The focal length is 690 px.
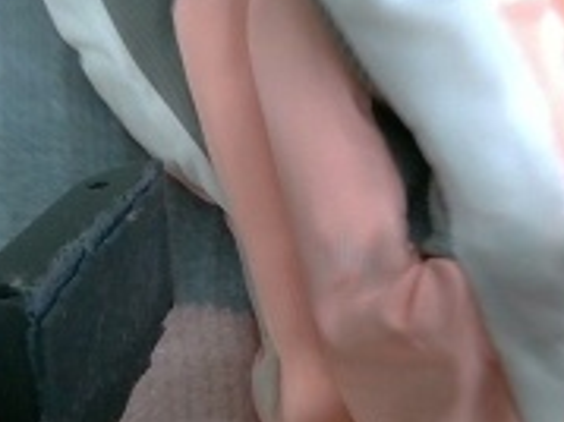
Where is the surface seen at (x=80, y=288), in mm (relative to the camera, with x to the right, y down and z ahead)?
(-21, 8, 75)

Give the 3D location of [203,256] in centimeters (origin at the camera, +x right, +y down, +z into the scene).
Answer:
(-2.0, 1.2, 18.8)

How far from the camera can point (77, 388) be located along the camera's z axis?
77 millimetres

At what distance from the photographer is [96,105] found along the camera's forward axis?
0.19 meters

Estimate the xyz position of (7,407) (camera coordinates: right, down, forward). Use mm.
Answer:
(-26, 19, 71)

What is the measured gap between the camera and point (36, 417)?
0.07m

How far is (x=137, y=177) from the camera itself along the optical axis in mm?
90

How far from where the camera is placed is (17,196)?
182mm

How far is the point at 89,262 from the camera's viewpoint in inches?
3.03

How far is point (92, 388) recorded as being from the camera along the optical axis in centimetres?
8.0

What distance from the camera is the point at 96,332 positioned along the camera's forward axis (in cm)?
8.0

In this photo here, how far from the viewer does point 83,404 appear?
78 mm
